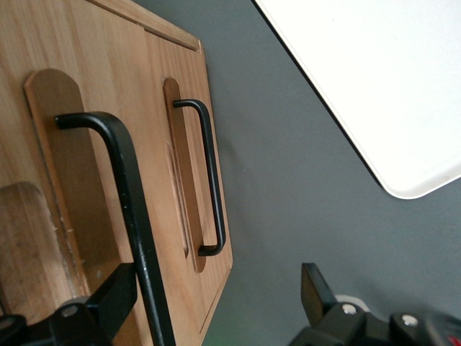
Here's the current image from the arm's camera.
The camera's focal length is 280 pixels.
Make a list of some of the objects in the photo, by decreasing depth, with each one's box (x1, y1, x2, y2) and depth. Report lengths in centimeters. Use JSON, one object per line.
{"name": "white tray", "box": [255, 0, 461, 199], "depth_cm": 33.8}
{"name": "wooden cabinet", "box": [0, 0, 232, 346], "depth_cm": 19.4}

